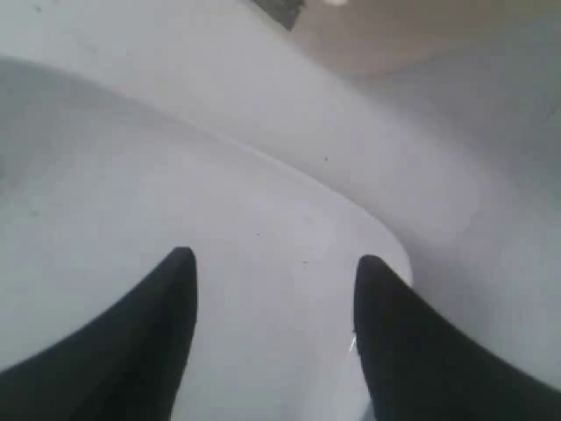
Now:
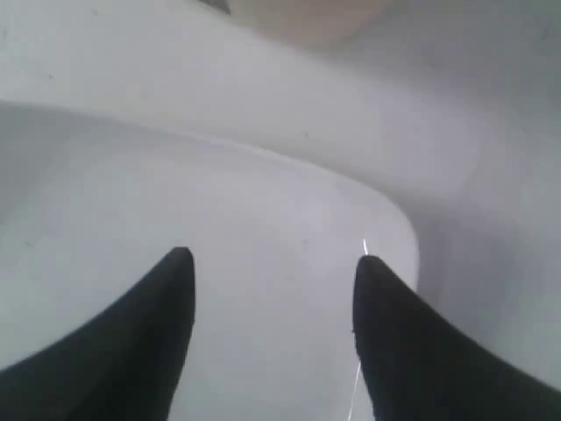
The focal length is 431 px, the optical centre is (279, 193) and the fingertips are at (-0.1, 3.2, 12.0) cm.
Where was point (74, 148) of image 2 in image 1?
[105, 125]
